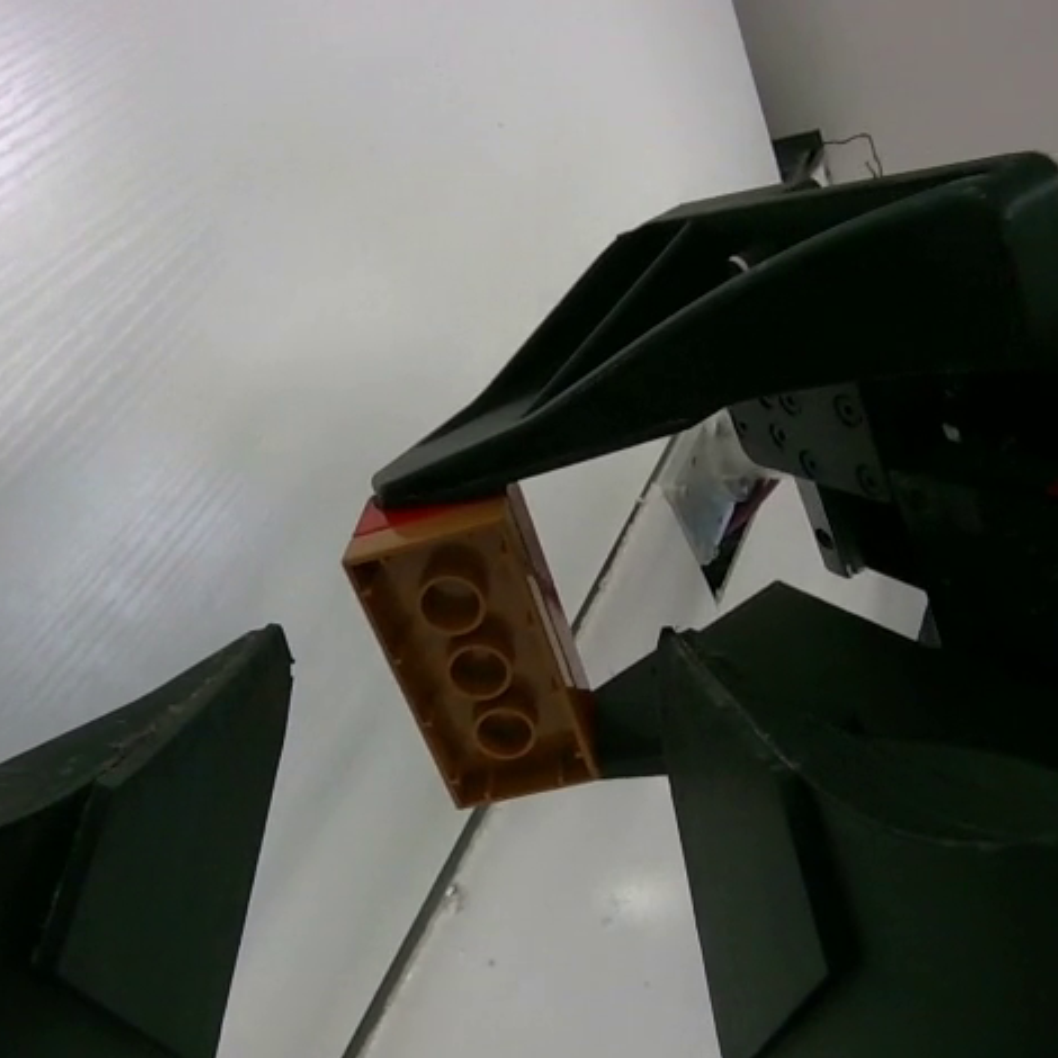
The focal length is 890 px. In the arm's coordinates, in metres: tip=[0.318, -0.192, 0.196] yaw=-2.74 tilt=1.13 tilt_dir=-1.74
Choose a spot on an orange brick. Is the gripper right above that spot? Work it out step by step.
Orange brick: at (451, 584)
Spot straight below the gripper: (371, 640)
Offset right in the picture ≈ 0.011 m
Offset up in the picture ≈ 0.010 m
Picture right, in the arm's axes = (cos(yaw), sin(yaw)) = (cos(-2.74), sin(-2.74)) = (-0.920, -0.391)
Picture up, in the arm's axes = (-sin(yaw), cos(yaw)) = (0.391, -0.920)
Move = offset right × picture right + offset up × picture up = 0.011 × (-0.920, -0.391) + 0.010 × (0.391, -0.920) = (-0.006, -0.014) m
Goal = tip + move = (0.318, -0.192) + (-0.006, -0.014) = (0.312, -0.206) m
Distance to move = √((-0.006)² + (-0.014)²) = 0.015 m
Lined up (within 0.02 m)? 0.015 < 0.02, so yes
